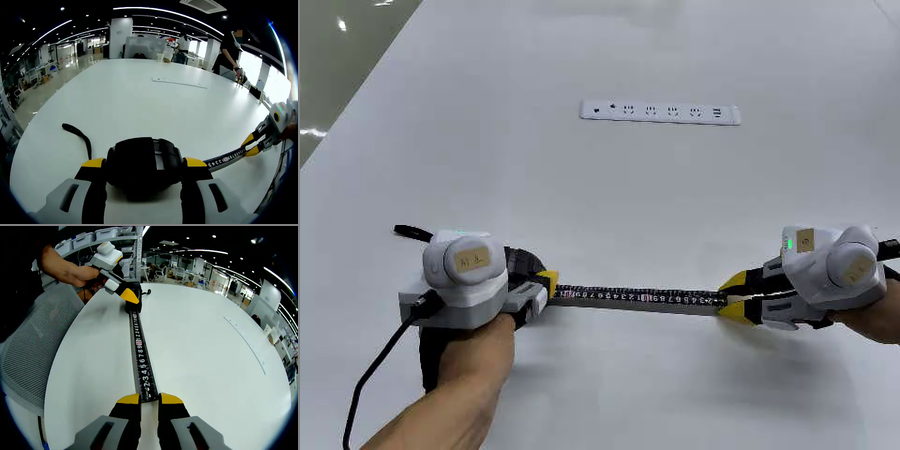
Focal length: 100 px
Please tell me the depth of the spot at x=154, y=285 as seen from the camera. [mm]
502 mm
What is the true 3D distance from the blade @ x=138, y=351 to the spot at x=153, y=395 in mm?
75 mm
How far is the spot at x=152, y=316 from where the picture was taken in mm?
258 mm
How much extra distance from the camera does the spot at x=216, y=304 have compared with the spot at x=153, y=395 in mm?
327 mm
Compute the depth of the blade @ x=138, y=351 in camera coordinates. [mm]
161 mm
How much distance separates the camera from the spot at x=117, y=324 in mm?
225 mm
